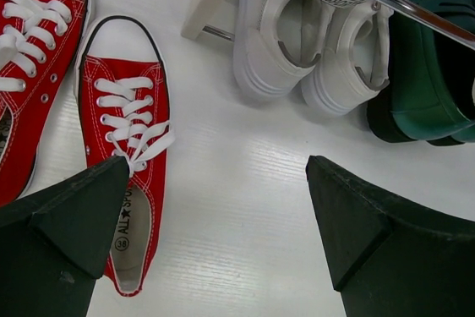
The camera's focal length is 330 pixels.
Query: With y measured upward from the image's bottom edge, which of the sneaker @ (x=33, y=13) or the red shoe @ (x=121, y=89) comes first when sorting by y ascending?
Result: the red shoe
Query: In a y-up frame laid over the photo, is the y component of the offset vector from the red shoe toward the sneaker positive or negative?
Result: positive
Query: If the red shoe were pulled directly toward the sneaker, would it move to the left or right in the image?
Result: left
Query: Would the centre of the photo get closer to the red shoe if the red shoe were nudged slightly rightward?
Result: yes
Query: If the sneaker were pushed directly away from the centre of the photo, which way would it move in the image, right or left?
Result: left
